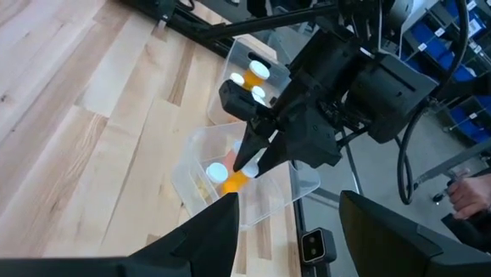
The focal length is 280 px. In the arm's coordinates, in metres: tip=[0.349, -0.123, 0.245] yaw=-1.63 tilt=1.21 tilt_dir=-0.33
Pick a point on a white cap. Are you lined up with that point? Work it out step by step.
White cap: at (215, 171)
Spot straight below the gripper: below the picture
Offset right in the picture ~ 0.041 m
Offset up in the picture ~ 0.165 m
Picture right, in the arm's axes = (cos(yaw), sin(yaw)) = (cos(-1.63), sin(-1.63)) = (-0.059, -0.998)
Picture up, in the arm's axes = (-sin(yaw), cos(yaw)) = (0.998, -0.059)
Move = offset right * picture right + offset up * picture up = 0.041 * (-0.059, -0.998) + 0.165 * (0.998, -0.059) = (0.162, -0.051) m
New position = tip + move = (0.349, -0.123) + (0.162, -0.051) = (0.511, -0.174) m
Length of the move = sqrt(0.162**2 + (-0.051)**2) = 0.170 m
Lined up (within 0.02 m)? 0.170 >= 0.02, so no
